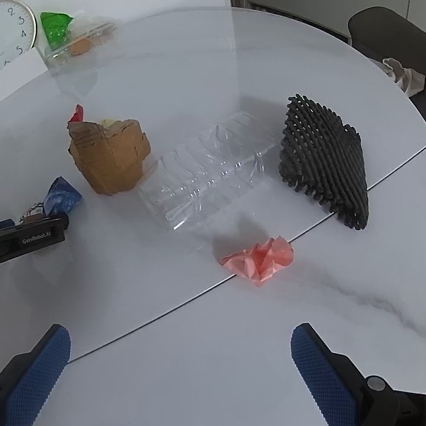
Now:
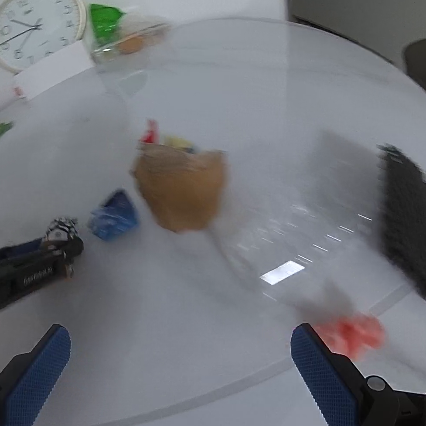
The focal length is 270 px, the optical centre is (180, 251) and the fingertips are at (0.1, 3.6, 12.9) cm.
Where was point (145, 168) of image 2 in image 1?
[73, 142]
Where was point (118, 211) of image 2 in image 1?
[65, 188]
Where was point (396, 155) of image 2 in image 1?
[305, 103]
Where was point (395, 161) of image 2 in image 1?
[303, 108]
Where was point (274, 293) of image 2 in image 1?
[191, 231]
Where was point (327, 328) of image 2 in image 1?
[239, 254]
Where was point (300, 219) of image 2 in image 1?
[210, 168]
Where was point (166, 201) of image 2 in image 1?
[93, 168]
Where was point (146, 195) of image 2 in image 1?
[80, 168]
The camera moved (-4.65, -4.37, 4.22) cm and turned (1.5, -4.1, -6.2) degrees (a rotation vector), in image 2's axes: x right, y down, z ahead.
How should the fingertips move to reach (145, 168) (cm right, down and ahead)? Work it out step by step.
Same point in image 1: (73, 142)
Lens distortion: too large to triangulate
Depth by eye ≈ 19.7 cm
Right of the camera ≈ -2.6 cm
Down from the camera ≈ -6.3 cm
Offset = (right, down, depth) − fingertips = (-2.6, -6.3, 19.7) − (0.1, 3.6, 12.9) = (-2.7, -9.9, 6.8) cm
If I closed now, would that point be between the fingertips? no
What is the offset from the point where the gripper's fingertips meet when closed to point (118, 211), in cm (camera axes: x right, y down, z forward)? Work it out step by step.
Same point in image 1: (65, 188)
Lens distortion: too large to triangulate
Depth by eye ≈ 23.9 cm
Right of the camera = (x − centre x) × depth / focal length = (118 − 180) × 23.9 / 270 = -5.5 cm
Down from the camera = (y − centre y) × depth / focal length = (211 − 251) × 23.9 / 270 = -3.5 cm
Offset = (right, down, depth) − fingertips = (-5.5, -3.5, 23.9) − (0.1, 3.6, 12.9) = (-5.6, -7.1, 11.0) cm
If I closed now, would that point be between the fingertips? no
